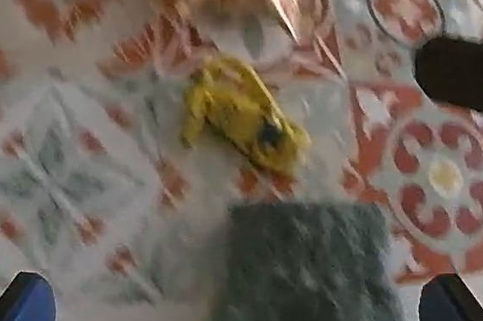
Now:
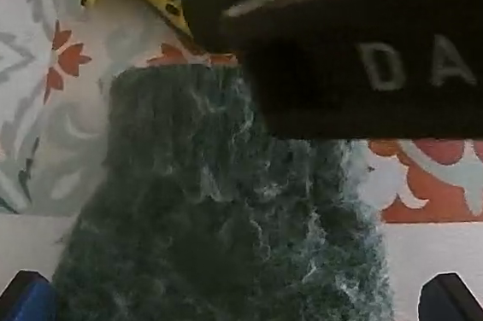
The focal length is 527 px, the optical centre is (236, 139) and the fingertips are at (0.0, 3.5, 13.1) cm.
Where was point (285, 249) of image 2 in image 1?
[353, 315]
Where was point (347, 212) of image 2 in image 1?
[383, 288]
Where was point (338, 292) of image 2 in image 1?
out of view
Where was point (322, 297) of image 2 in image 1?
out of view
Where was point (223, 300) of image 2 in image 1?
out of view
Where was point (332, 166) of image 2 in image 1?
[374, 260]
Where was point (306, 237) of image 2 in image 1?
[363, 306]
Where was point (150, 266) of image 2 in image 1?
out of view
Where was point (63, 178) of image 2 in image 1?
[186, 274]
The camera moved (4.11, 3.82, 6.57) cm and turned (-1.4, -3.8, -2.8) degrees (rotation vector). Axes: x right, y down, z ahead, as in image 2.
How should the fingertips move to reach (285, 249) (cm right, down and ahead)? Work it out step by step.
In image 1: (353, 315)
Lens distortion: noticeable, but triangulation still works here
With the camera's turn undone = (353, 315) rotated by (1.4, 3.8, 2.8) degrees = (381, 310)
Disparity in x = 381 − 285 = 96 px
Pixels from centre = 381 − 236 = 145 px
Depth = (focal length × move right − pixels from centre × move ahead) ÷ disparity = (527 × 4.11 − 145 × 6.57) ÷ 96 = (2165.97 − 952.65) ÷ 96 = 1213.32 ÷ 96 = 12.6 cm
Right of the camera = (x − centre x) × depth ÷ focal length = (285 − 236) × 12.6 ÷ 527 = 1.2 cm
Down from the camera = (y − centre y) × depth ÷ focal length = (249 − 139) × 12.6 ÷ 527 = 2.6 cm
Offset = (right, down, depth) − fingertips = (1.2, 2.6, 12.6) − (0.0, 3.5, 13.1) = (1.2, -0.9, -0.5) cm
Between the fingers? yes
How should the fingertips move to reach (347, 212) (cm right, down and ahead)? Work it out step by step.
In image 1: (383, 288)
Lens distortion: too large to triangulate
Depth by eye ≈ 12.2 cm
Right of the camera = (x − centre x) × depth ÷ focal length = (347 − 236) × 12.2 ÷ 527 = 2.6 cm
Down from the camera = (y − centre y) × depth ÷ focal length = (212 − 139) × 12.2 ÷ 527 = 1.7 cm
Offset = (right, down, depth) − fingertips = (2.6, 1.7, 12.2) − (0.0, 3.5, 13.1) = (2.6, -1.8, -0.9) cm
Between the fingers? no
